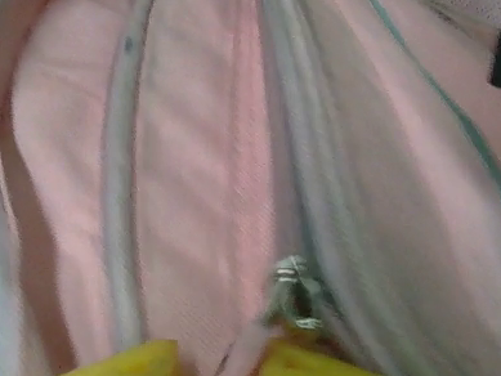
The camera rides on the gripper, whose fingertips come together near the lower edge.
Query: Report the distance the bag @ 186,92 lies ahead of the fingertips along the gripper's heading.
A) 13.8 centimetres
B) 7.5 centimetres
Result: B)
